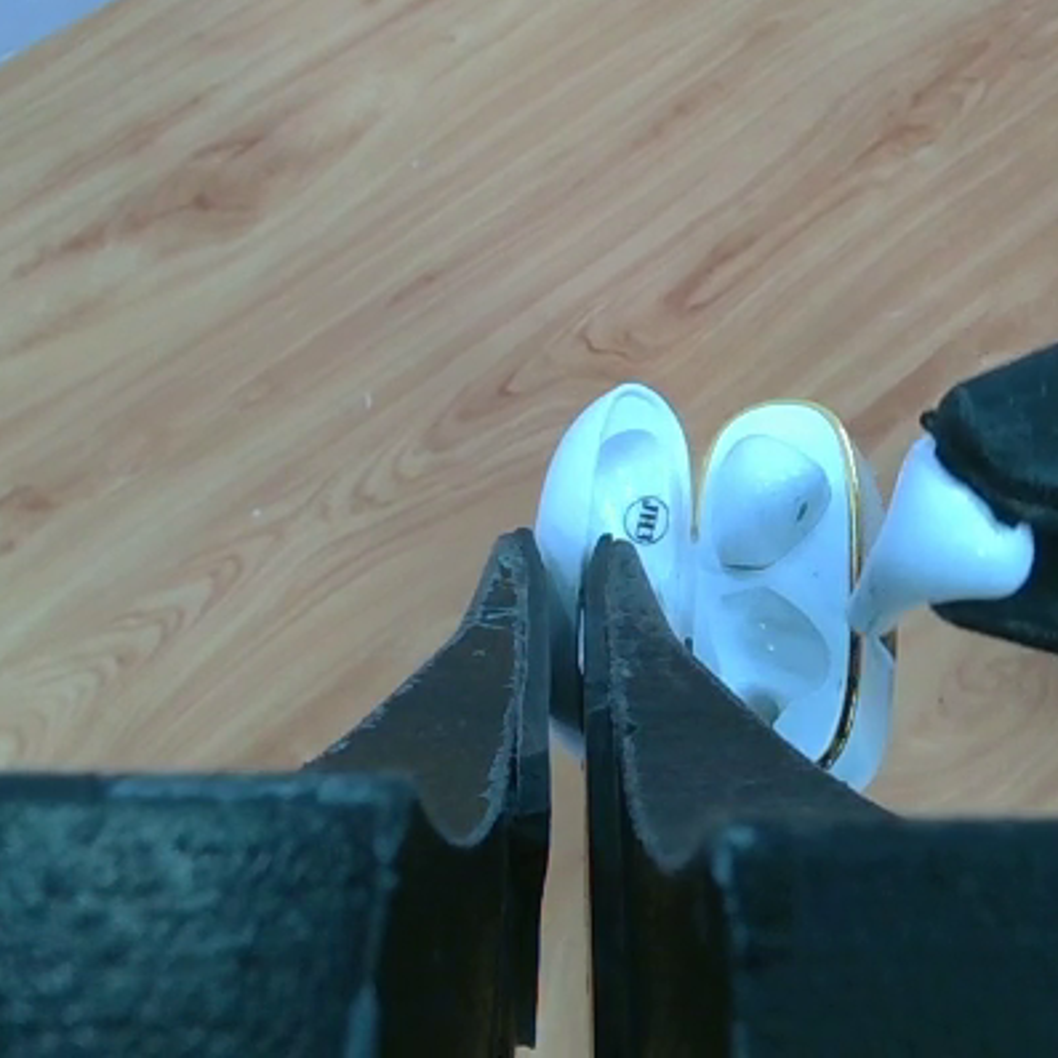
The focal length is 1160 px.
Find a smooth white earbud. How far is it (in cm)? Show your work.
Position in the image: (950, 552)
Edges: (881, 528), (1022, 583)
Size in the image = √((1022 - 881)² + (583 - 528)²) = 151 px
Actual size ≈ 1.4 cm
Distance from the camera = focal length × actual size / size in the image = 1160 × 1.4 / 151 = 10.8 cm
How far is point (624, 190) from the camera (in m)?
0.522
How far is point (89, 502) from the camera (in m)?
0.469
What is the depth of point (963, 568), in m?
0.112
